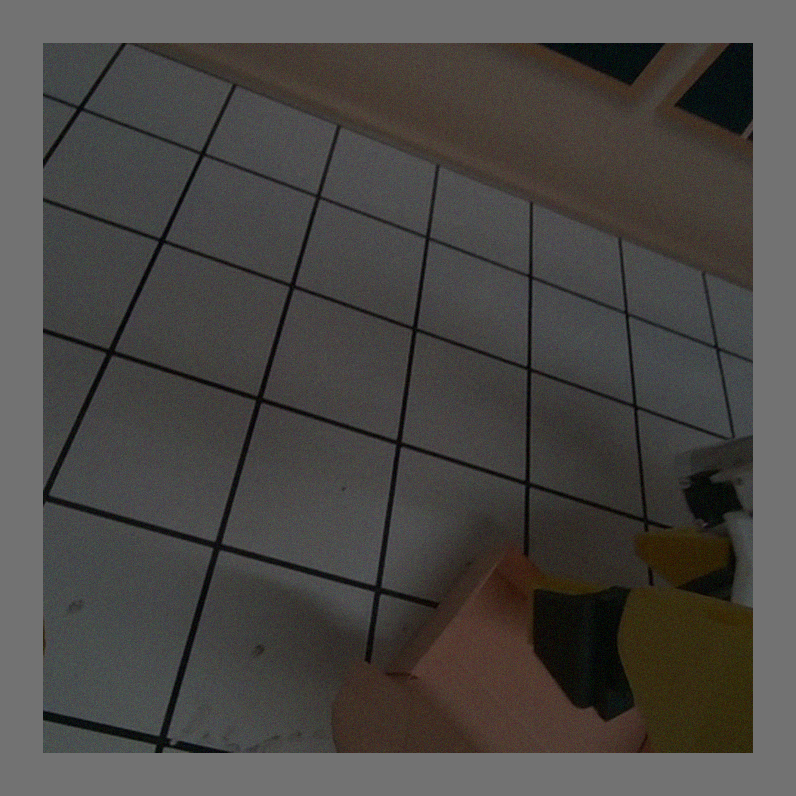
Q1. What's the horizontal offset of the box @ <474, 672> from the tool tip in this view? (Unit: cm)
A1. right: 8.7 centimeters

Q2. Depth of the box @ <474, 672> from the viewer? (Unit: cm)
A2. approximately 34.5 centimeters

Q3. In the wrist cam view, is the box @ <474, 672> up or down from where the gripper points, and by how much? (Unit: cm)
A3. down: 22.5 centimeters

